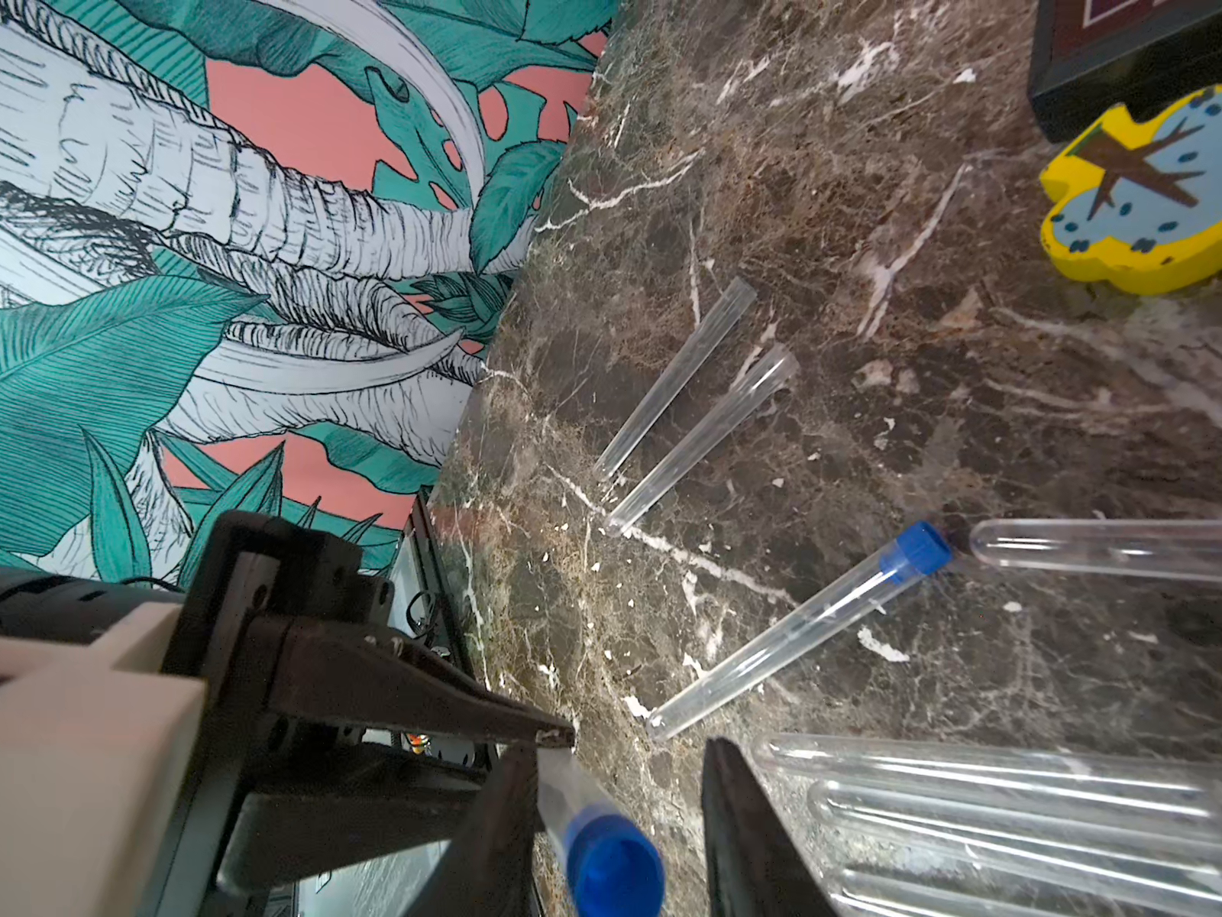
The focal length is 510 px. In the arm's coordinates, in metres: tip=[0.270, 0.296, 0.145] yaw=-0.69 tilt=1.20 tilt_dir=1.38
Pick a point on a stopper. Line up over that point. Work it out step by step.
Stopper: pixel (612, 862)
Where the gripper would land: (614, 764)
Offset right in the picture ≈ 0.002 m
Offset up in the picture ≈ -0.013 m
Picture right, in the arm's axes = (cos(yaw), sin(yaw)) = (cos(-0.69), sin(-0.69)) = (0.771, -0.637)
Picture up, in the arm's axes = (-sin(yaw), cos(yaw)) = (0.637, 0.771)
Move = offset right × picture right + offset up × picture up = 0.002 × (0.771, -0.637) + (-0.013) × (0.637, 0.771) = (-0.007, -0.011) m
Target = tip + move = (0.270, 0.296) + (-0.007, -0.011) = (0.263, 0.285) m
Distance to move = √((-0.007)² + (-0.011)²) = 0.013 m
Lined up before the move (within 0.02 m)? 0.013 < 0.02, so yes
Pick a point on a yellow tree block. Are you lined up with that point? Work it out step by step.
Yellow tree block: pixel (1171, 191)
Where the gripper would land: (614, 764)
Offset right in the picture ≈ 0.109 m
Offset up in the picture ≈ 0.133 m
Picture right, in the arm's axes = (cos(yaw), sin(yaw)) = (cos(-0.69), sin(-0.69)) = (0.771, -0.637)
Picture up, in the arm's axes = (-sin(yaw), cos(yaw)) = (0.637, 0.771)
Move = offset right × picture right + offset up × picture up = 0.109 × (0.771, -0.637) + 0.133 × (0.637, 0.771) = (0.169, 0.033) m
Target = tip + move = (0.270, 0.296) + (0.169, 0.033) = (0.439, 0.329) m
Distance to move = √(0.169² + 0.033²) = 0.172 m
Lined up (within 0.02 m)? 0.172 ≥ 0.02, so no
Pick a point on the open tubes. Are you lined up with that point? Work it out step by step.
Open tubes: pixel (679, 372)
Where the gripper would land: (614, 764)
Offset right in the picture ≈ -0.087 m, after correcting for the viewing angle (in raw pixels, the point is right of the landing spot)
Offset up in the picture ≈ 0.199 m
Picture right, in the arm's axes = (cos(yaw), sin(yaw)) = (cos(-0.69), sin(-0.69)) = (0.771, -0.637)
Picture up, in the arm's axes = (-sin(yaw), cos(yaw)) = (0.637, 0.771)
Move = offset right × picture right + offset up × picture up = -0.087 × (0.771, -0.637) + 0.199 × (0.637, 0.771) = (0.060, 0.209) m
Target = tip + move = (0.270, 0.296) + (0.060, 0.209) = (0.330, 0.505) m
Distance to move = √(0.060² + 0.209²) = 0.217 m
Lined up (within 0.02 m)? 0.217 ≥ 0.02, so no
